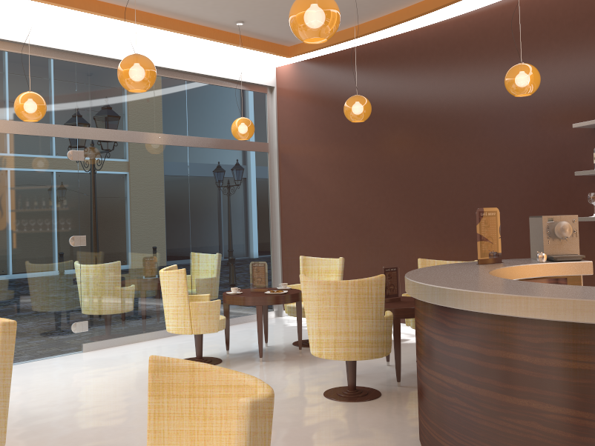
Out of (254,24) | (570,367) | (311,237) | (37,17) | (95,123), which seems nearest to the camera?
(570,367)

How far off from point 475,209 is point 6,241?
17.1 feet

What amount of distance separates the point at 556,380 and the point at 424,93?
566 centimetres

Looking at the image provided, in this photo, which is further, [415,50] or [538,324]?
[415,50]

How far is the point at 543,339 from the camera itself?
3007mm

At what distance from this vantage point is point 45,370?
263 inches

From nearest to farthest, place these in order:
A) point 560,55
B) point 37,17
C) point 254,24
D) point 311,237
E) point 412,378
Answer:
point 412,378 → point 560,55 → point 37,17 → point 254,24 → point 311,237

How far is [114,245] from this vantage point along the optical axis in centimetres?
792

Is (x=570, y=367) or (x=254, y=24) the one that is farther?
(x=254, y=24)

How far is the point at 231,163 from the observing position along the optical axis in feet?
30.7

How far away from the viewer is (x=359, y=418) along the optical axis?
4900mm

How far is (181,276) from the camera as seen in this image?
6536 mm

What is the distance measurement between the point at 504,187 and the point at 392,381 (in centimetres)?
264

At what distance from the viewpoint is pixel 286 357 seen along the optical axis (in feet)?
23.2

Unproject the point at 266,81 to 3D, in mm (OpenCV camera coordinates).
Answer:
(-463, -2134, 9807)

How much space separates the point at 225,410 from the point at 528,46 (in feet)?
19.8

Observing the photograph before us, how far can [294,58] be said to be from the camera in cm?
975

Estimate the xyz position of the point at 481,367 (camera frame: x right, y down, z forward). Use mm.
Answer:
(897, 705, 3290)

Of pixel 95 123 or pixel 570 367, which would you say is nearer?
pixel 570 367

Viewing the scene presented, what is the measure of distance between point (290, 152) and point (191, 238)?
209cm

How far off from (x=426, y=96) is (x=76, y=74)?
166 inches

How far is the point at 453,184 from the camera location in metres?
7.86

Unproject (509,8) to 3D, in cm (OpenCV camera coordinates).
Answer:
(229, -232, 715)
